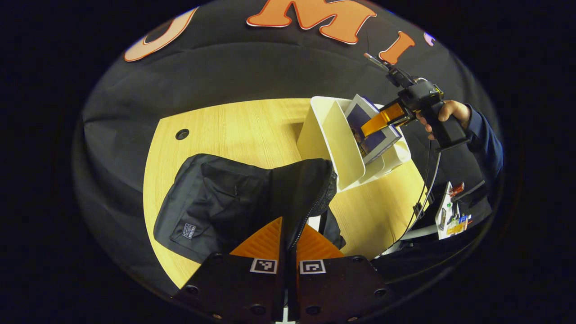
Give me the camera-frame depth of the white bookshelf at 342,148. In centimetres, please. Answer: Depth: 36.0 centimetres.
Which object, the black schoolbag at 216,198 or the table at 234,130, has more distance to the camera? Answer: It's the table.
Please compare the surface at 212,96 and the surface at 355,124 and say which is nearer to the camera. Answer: The surface at 355,124.
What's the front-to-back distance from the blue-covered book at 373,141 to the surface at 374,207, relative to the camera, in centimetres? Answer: by 9.7 centimetres
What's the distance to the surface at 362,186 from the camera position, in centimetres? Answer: Depth: 42.1 centimetres.
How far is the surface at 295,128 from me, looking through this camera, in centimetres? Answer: It's roughly 49.6 centimetres from the lens.
